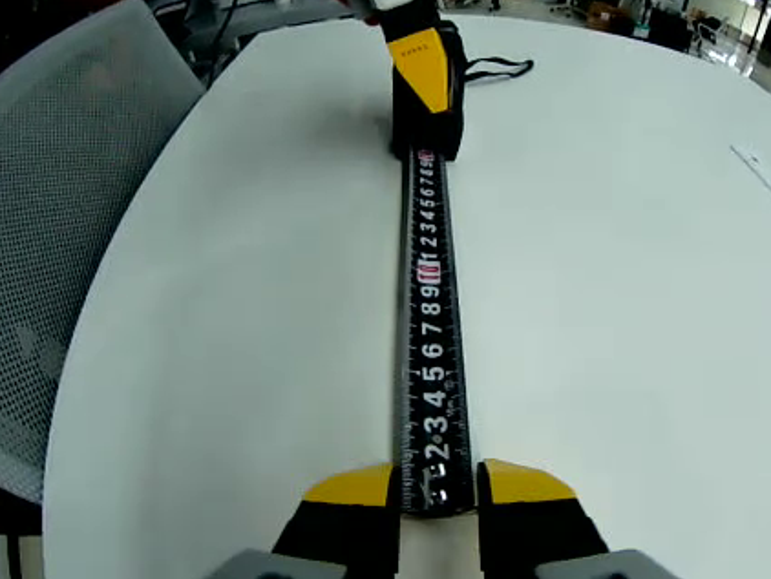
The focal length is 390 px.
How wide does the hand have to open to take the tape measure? roughly 0.022 meters
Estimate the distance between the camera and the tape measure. The tape measure sits about 0.125 meters away.
